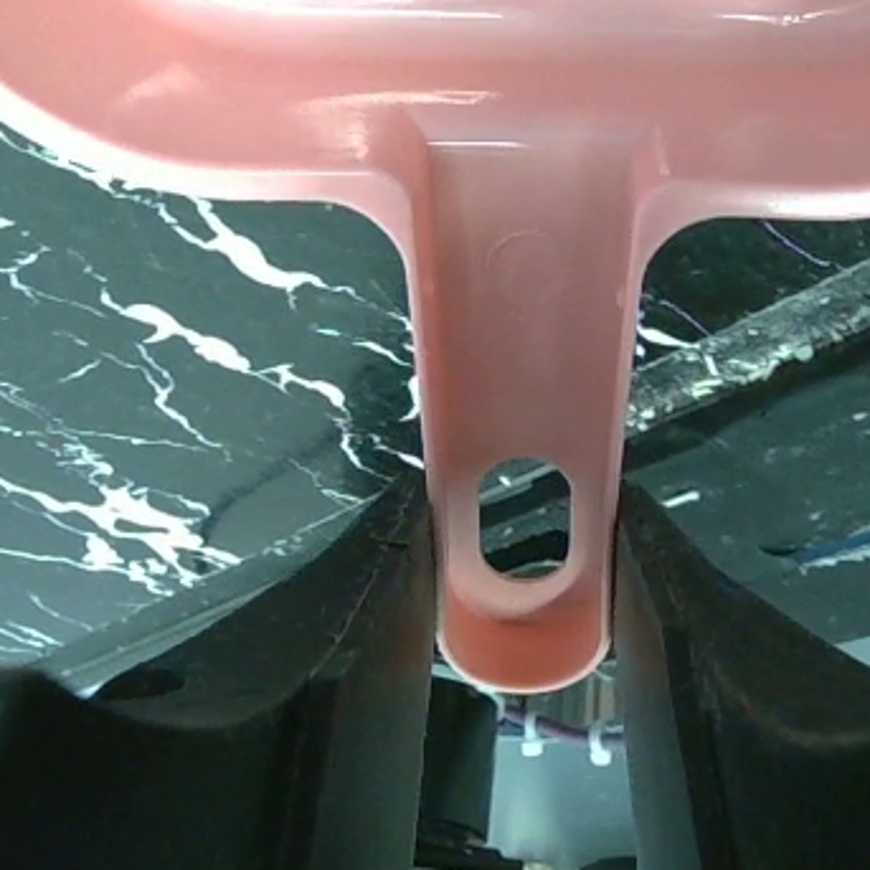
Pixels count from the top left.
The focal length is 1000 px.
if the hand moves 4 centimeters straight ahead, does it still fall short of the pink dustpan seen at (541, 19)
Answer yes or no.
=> no
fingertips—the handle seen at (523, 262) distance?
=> 4.8 centimeters
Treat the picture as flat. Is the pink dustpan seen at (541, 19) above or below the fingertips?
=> above
